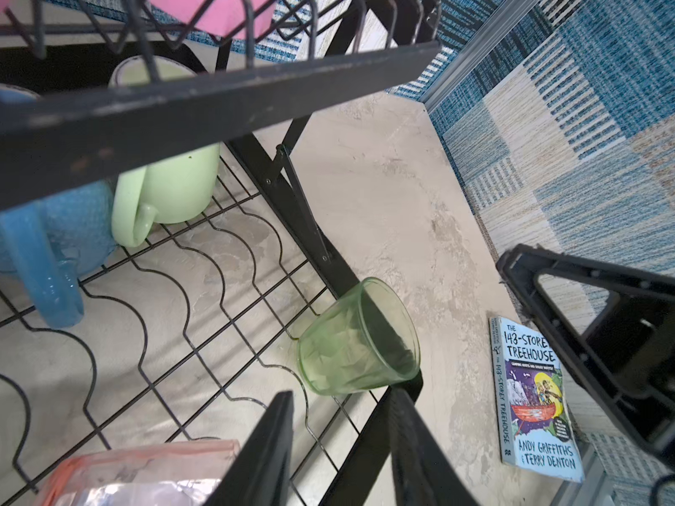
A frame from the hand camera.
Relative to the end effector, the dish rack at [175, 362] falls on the left.
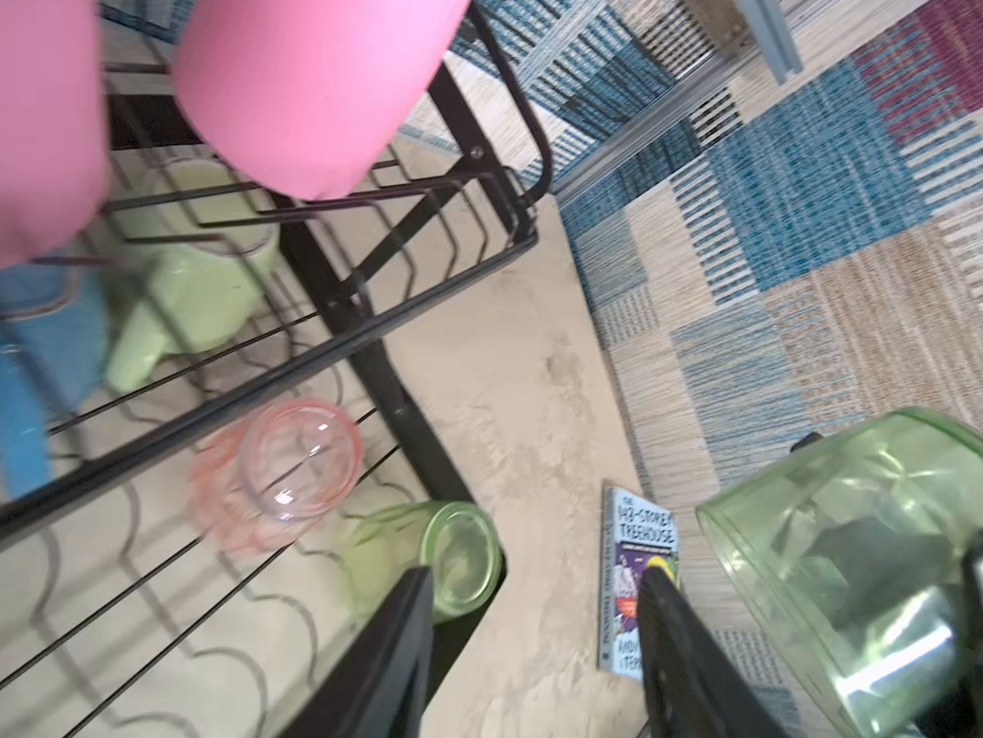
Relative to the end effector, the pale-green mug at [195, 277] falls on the left.
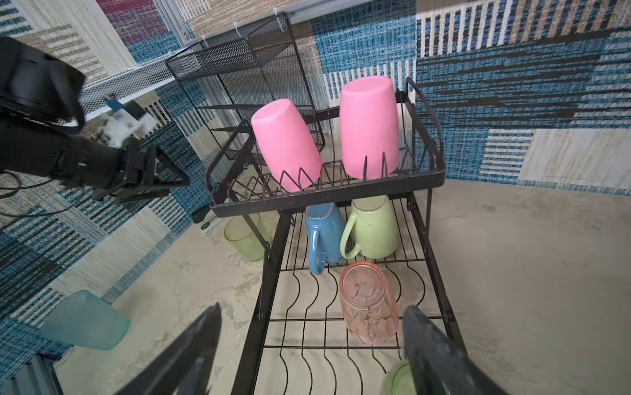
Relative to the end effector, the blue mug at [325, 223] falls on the right.
